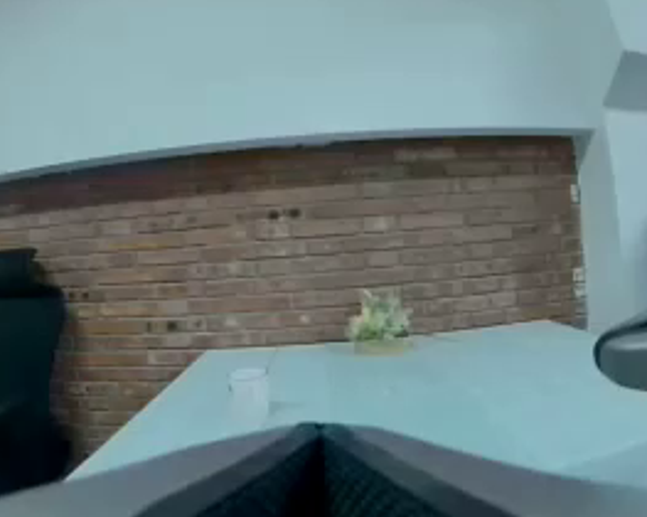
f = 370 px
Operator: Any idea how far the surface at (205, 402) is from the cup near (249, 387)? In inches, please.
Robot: 7.0
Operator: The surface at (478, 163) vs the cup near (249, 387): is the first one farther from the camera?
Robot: yes
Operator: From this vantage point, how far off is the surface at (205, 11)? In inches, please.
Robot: 42.1
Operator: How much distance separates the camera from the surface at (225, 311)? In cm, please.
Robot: 122.7
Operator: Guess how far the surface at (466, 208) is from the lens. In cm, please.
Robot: 123.0
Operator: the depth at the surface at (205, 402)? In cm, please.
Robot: 76.5
